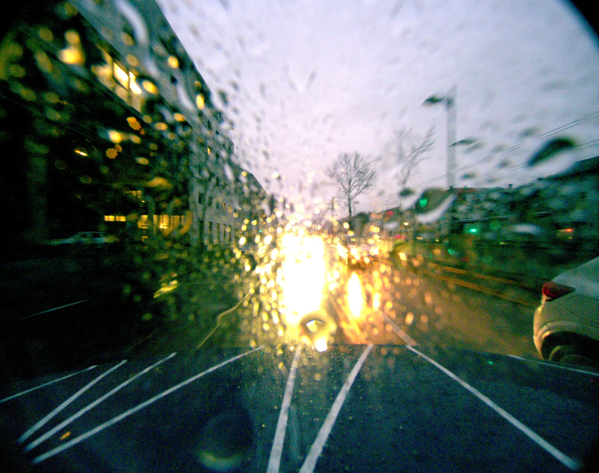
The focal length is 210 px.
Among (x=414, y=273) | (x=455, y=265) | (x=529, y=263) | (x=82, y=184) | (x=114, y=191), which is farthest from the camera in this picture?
(x=114, y=191)

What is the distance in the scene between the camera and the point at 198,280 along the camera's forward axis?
791cm

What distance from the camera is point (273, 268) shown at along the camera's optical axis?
37.0 feet

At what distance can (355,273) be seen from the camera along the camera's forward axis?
1140 cm

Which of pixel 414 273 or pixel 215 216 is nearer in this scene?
pixel 414 273

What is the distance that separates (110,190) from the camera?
25.8m

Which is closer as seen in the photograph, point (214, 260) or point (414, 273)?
point (414, 273)

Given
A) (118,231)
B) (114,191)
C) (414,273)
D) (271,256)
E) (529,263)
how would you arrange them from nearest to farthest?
(529,263), (414,273), (271,256), (118,231), (114,191)

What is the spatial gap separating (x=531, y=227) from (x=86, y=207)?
45.0 m

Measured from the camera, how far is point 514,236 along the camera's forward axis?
17.3 meters

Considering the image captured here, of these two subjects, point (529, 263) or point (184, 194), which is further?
point (184, 194)

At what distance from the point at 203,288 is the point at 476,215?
67508 mm

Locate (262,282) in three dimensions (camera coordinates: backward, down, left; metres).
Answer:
(-8.08, 1.68, 1.46)

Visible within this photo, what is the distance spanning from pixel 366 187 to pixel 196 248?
1922 centimetres

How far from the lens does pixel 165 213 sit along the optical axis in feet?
84.8

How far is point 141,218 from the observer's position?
2609 centimetres

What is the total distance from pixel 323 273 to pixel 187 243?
20.9 m

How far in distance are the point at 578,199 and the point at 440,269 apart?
164ft

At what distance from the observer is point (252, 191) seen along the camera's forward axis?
25.4m

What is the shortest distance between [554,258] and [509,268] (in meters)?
0.41

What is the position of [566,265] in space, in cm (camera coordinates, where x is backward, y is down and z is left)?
(-190, 25, -240)

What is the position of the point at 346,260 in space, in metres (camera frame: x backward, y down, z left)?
(-11.67, 1.19, -2.53)

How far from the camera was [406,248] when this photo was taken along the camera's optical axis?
10661 millimetres
